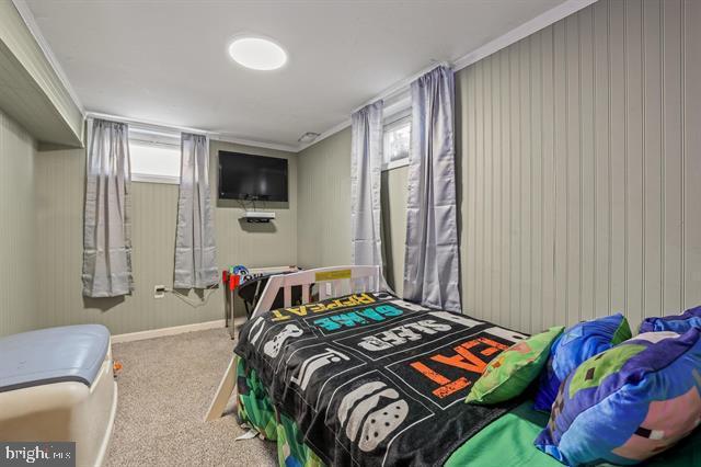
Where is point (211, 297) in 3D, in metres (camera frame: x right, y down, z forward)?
(-1.66, 0.77, 3.58)

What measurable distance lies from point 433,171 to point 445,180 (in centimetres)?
11

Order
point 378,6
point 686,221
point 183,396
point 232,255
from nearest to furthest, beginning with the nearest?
point 686,221 < point 378,6 < point 183,396 < point 232,255

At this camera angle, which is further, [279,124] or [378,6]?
[279,124]

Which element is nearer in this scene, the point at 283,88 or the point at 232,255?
the point at 283,88

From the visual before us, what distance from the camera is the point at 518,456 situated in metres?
0.77

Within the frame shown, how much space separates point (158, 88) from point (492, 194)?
264 centimetres

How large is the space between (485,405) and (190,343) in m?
3.03

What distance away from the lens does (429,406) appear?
954mm

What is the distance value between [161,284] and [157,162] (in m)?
1.37

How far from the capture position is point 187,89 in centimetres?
241

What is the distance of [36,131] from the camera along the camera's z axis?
98.7 inches

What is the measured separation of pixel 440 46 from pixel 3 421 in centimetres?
275

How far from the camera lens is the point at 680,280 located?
4.00 feet

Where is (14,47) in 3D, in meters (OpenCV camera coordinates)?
(-1.62, -0.89, 1.44)

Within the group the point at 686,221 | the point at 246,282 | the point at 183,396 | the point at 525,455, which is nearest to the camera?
the point at 525,455

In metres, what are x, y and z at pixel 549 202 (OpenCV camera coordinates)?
(1.08, -0.17, 1.62)

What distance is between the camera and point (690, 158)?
3.91ft

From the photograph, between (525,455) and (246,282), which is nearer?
(525,455)

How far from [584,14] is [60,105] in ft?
10.9

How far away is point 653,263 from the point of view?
1.29 m

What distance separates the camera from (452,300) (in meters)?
2.04

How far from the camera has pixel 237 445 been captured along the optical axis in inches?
63.4
